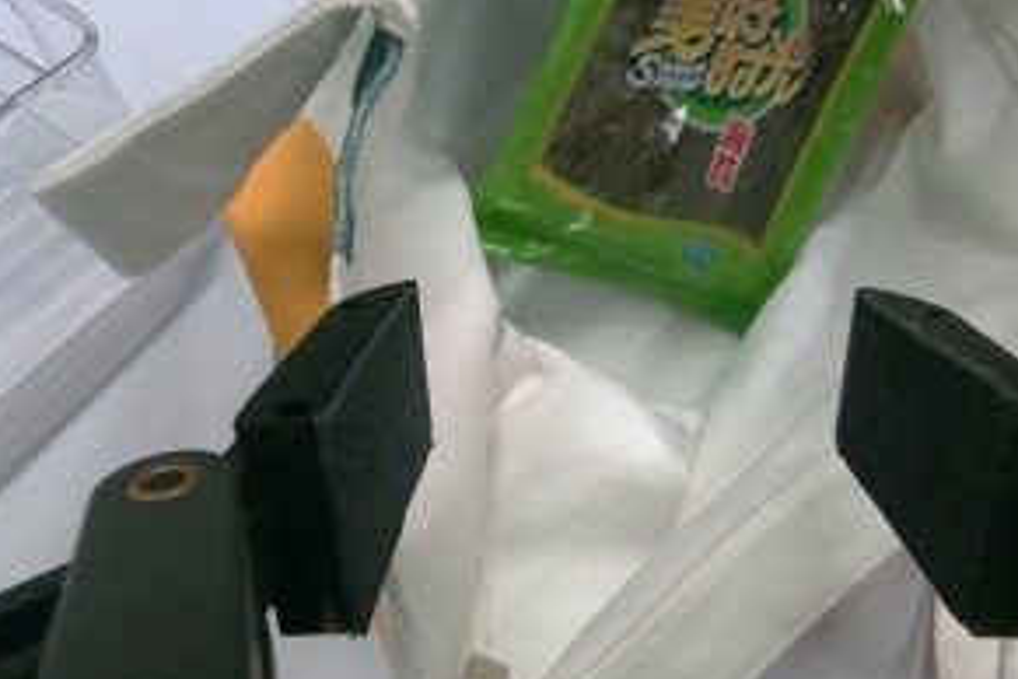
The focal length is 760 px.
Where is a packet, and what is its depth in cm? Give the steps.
Position in the image: (701, 99)
Endpoints: (558, 23), (841, 154)
Span in pixels = sqrt((841 - 558)^2 + (154 - 23)^2) = 312 px
Real span ≈ 9.4 cm
Distance = focal length * real span / span in pixels = 760 * 9.4 / 312 = 22.9 cm
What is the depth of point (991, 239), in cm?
24.7
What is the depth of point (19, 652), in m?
0.068
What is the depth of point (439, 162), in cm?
19.4
